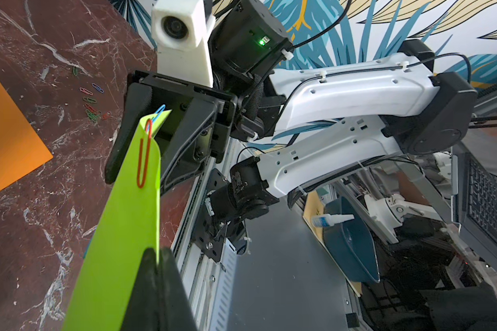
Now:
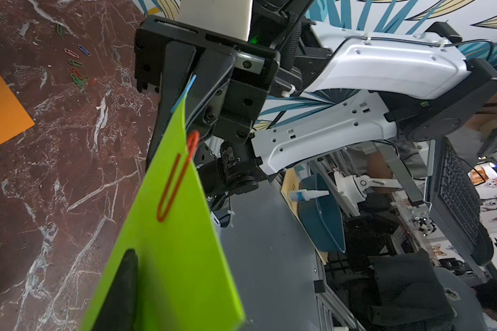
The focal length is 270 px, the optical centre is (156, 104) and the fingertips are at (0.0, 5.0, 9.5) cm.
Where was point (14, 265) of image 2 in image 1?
[34, 287]
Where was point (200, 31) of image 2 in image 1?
[173, 80]
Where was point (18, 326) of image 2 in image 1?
out of view
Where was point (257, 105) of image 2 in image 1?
[222, 139]
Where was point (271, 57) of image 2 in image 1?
[229, 99]
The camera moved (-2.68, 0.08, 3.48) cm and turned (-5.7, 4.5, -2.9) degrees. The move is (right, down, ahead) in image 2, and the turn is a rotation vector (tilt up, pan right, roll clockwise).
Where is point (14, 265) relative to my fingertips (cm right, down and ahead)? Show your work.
In image 1: (34, 287)
Lens distortion: small, but non-square pixels can throw off triangulation
Depth by eye ≈ 28.8 cm
Right of the camera ≈ -15.2 cm
Down from the camera ≈ 16.0 cm
From the fingertips = (right, down, depth) - fingertips = (-15.2, 16.0, 28.8) - (0.0, 5.0, 9.5) = (-15.2, 11.0, 19.3) cm
If I closed now, would that point be between the fingertips? no
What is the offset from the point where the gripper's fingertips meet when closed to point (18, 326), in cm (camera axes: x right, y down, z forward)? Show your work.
In image 1: out of view, so can't triangulate
Depth by eye ≈ 26.7 cm
Right of the camera ≈ -13.7 cm
Down from the camera ≈ 20.6 cm
From the fingertips = (right, down, depth) - fingertips = (-13.7, 20.6, 26.7) - (0.0, 5.0, 9.5) = (-13.7, 15.6, 17.2) cm
If I closed now, would that point be between the fingertips? no
